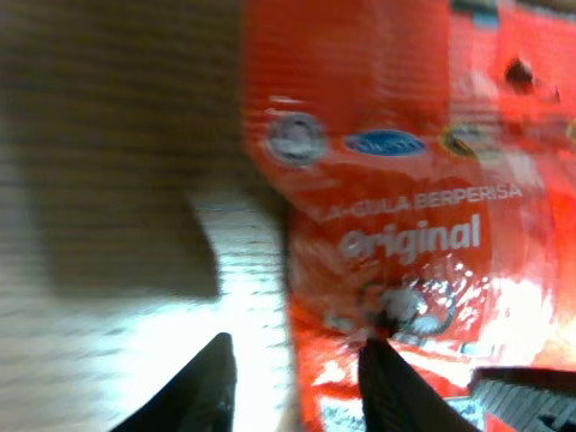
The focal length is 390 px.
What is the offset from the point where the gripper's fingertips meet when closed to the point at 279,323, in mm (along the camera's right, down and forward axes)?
(-3, -2, 19)

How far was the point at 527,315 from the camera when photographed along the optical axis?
0.091 meters

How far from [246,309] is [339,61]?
69mm

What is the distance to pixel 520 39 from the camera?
0.102 meters

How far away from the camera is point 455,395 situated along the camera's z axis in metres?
0.103

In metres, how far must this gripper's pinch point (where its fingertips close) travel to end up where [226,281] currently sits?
0.025

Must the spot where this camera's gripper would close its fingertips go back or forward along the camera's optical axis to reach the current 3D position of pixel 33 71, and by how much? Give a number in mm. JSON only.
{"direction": "back", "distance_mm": 18}

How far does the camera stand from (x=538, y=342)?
0.303ft

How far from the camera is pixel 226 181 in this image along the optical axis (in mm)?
95

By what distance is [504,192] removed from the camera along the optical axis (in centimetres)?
9.1

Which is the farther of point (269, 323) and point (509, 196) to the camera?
point (269, 323)

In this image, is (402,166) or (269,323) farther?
(269,323)

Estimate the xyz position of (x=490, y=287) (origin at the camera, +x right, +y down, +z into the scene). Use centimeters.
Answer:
(4.7, 1.7, 9.0)

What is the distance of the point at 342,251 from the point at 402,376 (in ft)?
0.105

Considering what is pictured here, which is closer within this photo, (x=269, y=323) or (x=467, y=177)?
(x=467, y=177)

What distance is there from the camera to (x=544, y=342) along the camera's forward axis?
9.2cm

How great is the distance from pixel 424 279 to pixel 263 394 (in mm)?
65

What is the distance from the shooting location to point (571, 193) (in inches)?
3.73

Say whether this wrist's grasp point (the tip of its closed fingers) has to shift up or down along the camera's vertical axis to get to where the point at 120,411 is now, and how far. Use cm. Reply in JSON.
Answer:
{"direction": "down", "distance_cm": 2.1}

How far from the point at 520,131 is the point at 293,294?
0.075m

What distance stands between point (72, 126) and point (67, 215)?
2.0cm

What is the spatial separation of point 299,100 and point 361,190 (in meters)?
0.026

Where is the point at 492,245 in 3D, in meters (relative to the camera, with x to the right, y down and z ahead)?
(0.048, 0.007, 0.090)

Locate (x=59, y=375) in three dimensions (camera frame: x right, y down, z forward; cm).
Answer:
(-5.9, 4.1, 10.1)

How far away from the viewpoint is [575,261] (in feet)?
0.303
